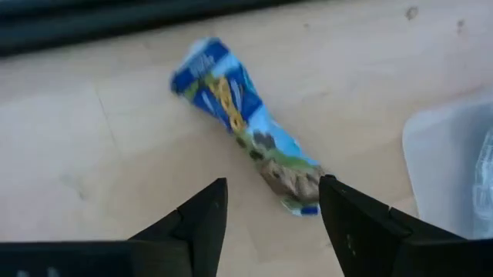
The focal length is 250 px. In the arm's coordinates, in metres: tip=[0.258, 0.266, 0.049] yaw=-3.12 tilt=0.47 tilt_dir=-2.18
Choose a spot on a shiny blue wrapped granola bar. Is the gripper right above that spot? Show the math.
Shiny blue wrapped granola bar: pixel (245, 125)
Going straight down, the gripper lands at: (240, 172)
Gap right in the image ~ -0.005 m
Gap up in the image ~ 0.028 m
Image right, in the arm's axes = (cos(yaw), sin(yaw)) = (cos(-3.12), sin(-3.12)) = (-1.000, -0.022)
Image up, in the arm's axes = (-sin(yaw), cos(yaw)) = (0.022, -1.000)
Move = gap right * image right + gap up * image up = -0.005 * (-1.000, -0.022) + 0.028 * (0.022, -1.000) = (0.006, -0.028) m
Target = tip + move = (0.258, 0.266) + (0.006, -0.028) = (0.264, 0.238) m
Length of the move = sqrt(0.006**2 + (-0.028)**2) = 0.029 m
Lined up (within 0.02 m)? 0.029 >= 0.02, so no
